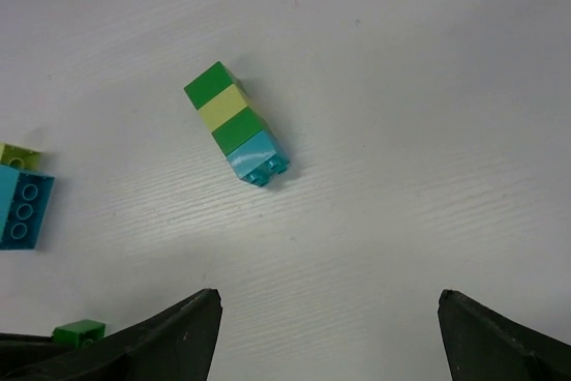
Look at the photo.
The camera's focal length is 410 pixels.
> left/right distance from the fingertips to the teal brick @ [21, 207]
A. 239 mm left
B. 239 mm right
A.
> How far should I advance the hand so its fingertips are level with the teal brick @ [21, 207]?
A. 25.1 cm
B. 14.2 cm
B.
